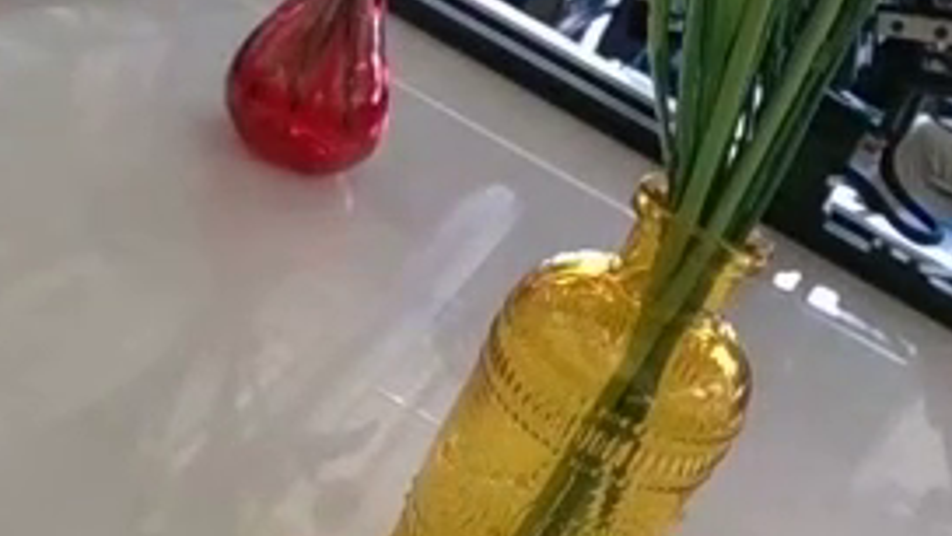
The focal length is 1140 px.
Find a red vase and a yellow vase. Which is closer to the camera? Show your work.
Red vase: at (309, 78), depth ≈ 46.5 cm
Yellow vase: at (596, 418), depth ≈ 24.4 cm
Depths: 24.4 < 46.5
Answer: yellow vase
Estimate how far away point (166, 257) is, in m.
0.388
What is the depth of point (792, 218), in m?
0.731
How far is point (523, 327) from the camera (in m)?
0.252
